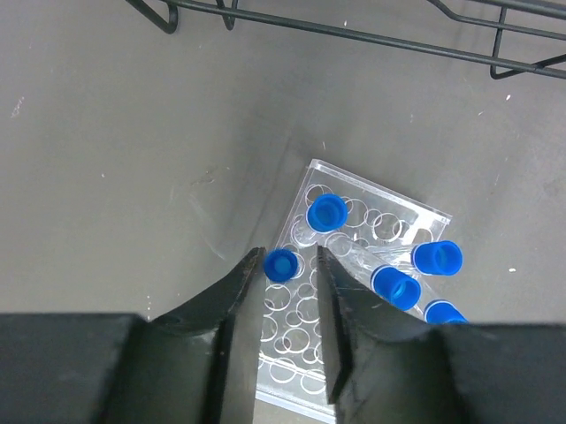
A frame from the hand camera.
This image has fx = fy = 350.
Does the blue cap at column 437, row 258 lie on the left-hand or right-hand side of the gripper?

Right

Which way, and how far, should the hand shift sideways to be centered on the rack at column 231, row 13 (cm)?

2.4 cm to the left

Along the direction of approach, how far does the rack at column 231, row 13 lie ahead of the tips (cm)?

6.5 cm

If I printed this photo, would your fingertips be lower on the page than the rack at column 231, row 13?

Yes

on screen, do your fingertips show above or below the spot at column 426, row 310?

Above

